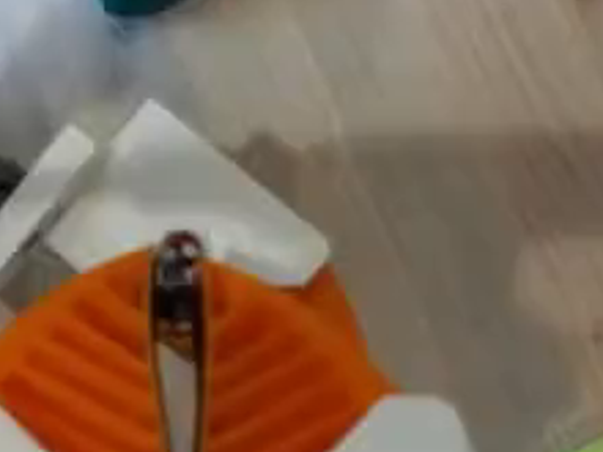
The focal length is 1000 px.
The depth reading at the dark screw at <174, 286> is 163mm.
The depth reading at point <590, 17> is 383mm.
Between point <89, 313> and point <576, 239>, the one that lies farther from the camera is point <576, 239>.
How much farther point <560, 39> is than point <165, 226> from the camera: 169mm.
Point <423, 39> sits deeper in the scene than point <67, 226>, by 172mm.
